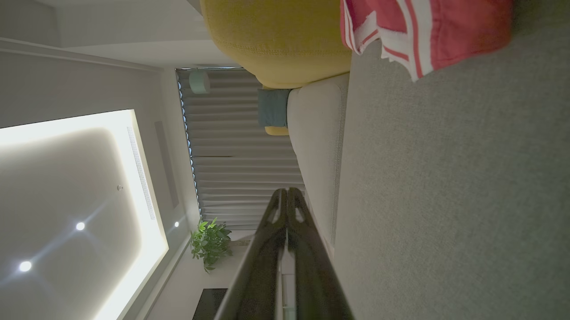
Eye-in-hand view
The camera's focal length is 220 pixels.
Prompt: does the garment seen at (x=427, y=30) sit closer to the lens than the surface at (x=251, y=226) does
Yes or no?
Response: Yes

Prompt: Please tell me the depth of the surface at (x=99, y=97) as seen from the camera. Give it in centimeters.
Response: About 220.8 centimeters

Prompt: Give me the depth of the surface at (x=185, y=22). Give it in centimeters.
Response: About 158.2 centimeters

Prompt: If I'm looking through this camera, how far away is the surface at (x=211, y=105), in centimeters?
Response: About 353.3 centimeters

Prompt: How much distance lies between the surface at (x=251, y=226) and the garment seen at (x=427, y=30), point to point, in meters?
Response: About 4.363 meters

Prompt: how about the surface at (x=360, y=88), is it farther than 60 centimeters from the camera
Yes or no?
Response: No

